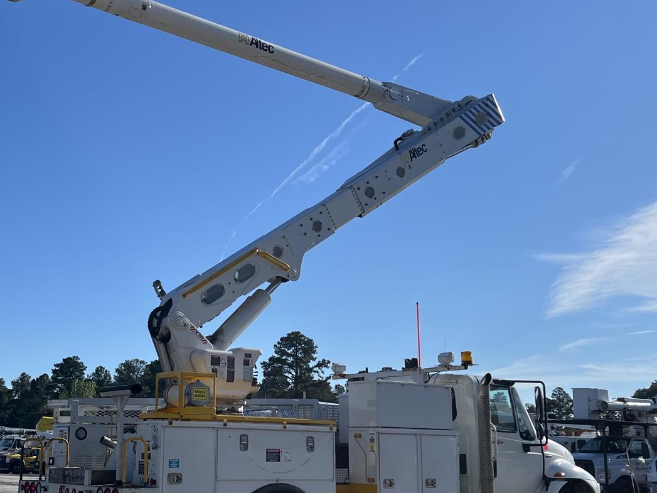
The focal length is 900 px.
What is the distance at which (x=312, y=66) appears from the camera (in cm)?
1229

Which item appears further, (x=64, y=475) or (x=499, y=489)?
(x=499, y=489)

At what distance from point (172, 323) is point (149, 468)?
241cm

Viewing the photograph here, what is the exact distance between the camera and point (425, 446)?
10.9m

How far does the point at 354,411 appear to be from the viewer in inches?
435

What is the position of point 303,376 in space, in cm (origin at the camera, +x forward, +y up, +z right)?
(5458, -782, -157)

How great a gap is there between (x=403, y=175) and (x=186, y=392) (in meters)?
5.60

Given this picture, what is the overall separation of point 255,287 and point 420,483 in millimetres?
3158

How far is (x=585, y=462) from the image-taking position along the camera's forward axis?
26.4 m

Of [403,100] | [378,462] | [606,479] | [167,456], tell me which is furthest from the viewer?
[606,479]

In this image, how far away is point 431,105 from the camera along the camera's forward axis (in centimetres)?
1407

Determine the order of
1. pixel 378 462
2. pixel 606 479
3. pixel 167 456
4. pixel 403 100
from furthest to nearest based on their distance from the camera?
pixel 606 479 > pixel 403 100 > pixel 378 462 > pixel 167 456

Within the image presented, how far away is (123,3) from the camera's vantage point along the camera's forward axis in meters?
9.81

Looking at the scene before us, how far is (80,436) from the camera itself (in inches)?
386

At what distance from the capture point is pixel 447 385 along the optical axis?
12061mm

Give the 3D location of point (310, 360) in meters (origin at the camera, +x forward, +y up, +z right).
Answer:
(70.73, -8.91, -1.45)

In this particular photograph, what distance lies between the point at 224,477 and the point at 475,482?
4.01m

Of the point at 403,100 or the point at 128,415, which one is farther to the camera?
the point at 403,100

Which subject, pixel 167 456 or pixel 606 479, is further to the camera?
pixel 606 479

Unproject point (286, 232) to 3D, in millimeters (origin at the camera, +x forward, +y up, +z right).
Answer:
(12174, 196, -579)

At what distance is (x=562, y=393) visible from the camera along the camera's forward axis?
6205 centimetres

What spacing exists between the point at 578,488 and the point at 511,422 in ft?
5.23

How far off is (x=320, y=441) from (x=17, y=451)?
40625 millimetres
